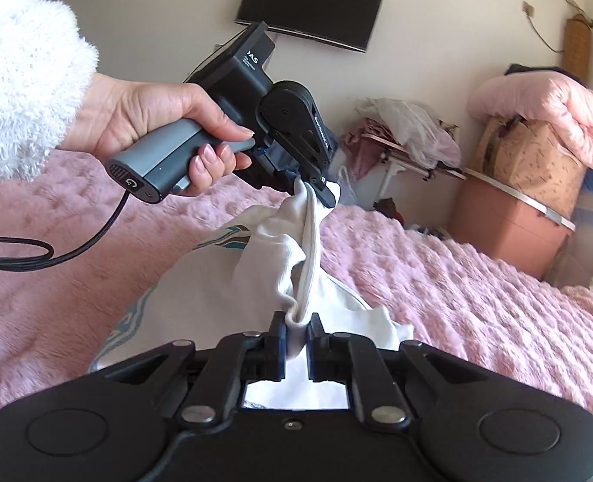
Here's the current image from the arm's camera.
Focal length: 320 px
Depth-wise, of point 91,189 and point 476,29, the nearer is point 91,189.
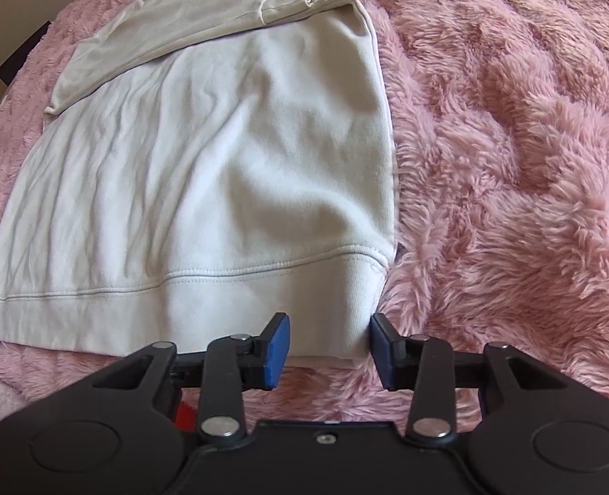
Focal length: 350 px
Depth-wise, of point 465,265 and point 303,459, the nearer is point 303,459.
